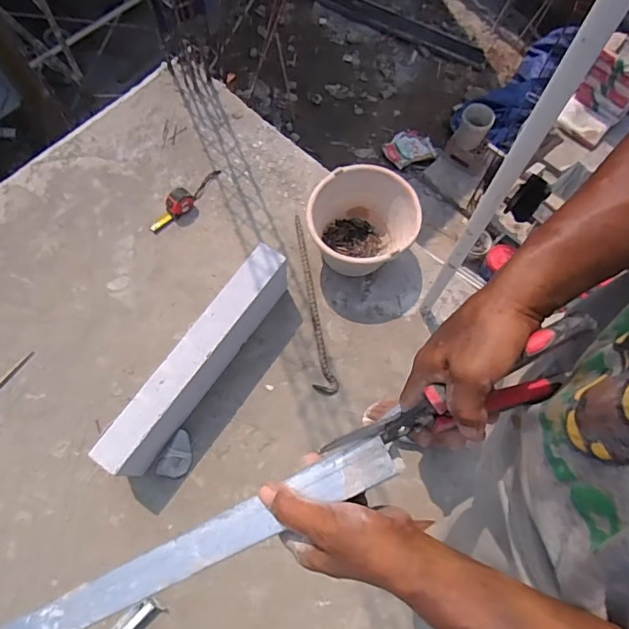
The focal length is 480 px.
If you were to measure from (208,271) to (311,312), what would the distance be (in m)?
0.32

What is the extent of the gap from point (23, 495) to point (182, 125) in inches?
44.48

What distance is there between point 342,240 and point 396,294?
22.1 centimetres

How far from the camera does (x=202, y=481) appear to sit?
1161 millimetres

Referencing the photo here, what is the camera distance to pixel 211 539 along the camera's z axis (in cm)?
39.8

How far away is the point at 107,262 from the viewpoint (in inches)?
53.49

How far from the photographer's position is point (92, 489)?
114.6 cm

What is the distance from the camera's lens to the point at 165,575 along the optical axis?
1.335 feet

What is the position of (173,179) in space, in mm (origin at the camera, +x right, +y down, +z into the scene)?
(-429, -412, 1448)

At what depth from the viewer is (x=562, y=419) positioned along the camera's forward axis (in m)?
0.33

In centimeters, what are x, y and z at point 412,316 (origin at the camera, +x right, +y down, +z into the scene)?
(27.3, 0.6, 133.3)

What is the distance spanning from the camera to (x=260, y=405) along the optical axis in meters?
1.23

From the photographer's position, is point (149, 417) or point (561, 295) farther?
point (149, 417)

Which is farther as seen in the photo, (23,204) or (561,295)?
(23,204)

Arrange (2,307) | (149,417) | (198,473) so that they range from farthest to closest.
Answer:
(2,307), (198,473), (149,417)

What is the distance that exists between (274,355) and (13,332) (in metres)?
0.69

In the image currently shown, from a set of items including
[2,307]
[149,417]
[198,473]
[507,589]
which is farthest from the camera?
[2,307]

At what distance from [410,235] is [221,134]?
28.57 inches

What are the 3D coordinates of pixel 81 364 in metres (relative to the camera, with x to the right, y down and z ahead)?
(-0.615, 0.132, 1.256)

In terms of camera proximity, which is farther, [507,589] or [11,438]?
[11,438]

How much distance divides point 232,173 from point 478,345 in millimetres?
1304

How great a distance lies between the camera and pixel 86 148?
1.48 meters

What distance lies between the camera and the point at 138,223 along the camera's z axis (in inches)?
54.88
